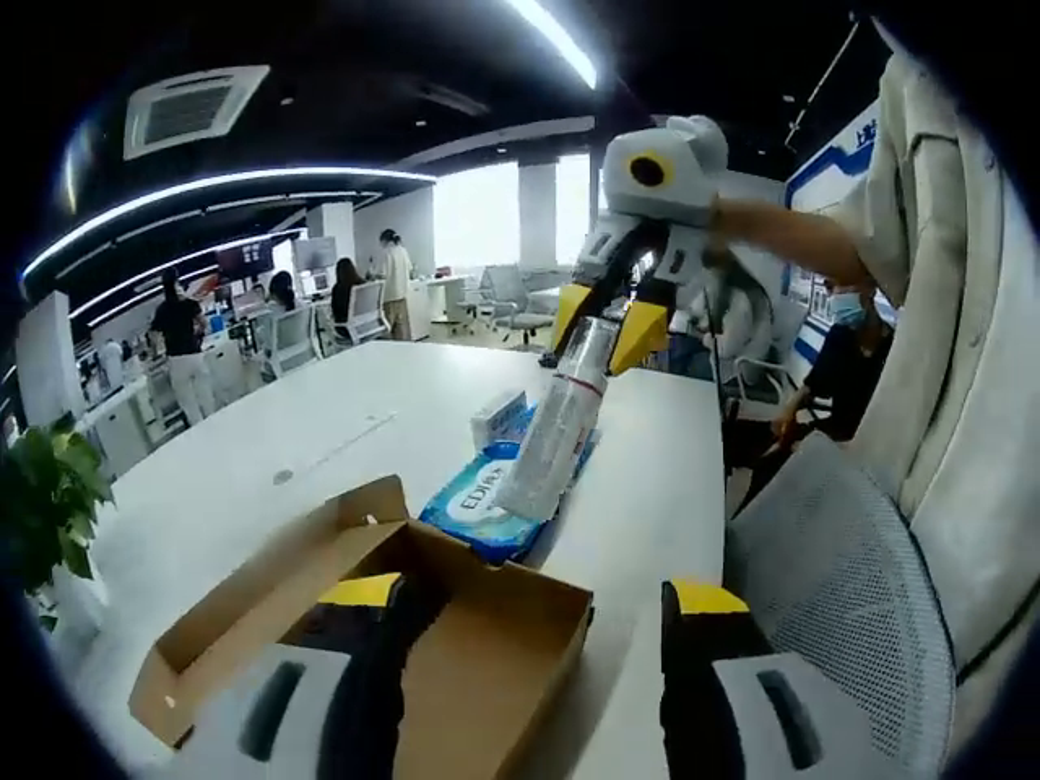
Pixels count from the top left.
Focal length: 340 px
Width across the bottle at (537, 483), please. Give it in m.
0.033 m.
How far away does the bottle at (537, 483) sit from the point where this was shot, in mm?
189 mm.
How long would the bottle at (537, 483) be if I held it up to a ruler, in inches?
4.8 in.
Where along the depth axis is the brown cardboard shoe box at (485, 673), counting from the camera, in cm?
21.4 cm.
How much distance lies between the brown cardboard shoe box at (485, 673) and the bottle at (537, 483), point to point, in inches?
6.6 in.
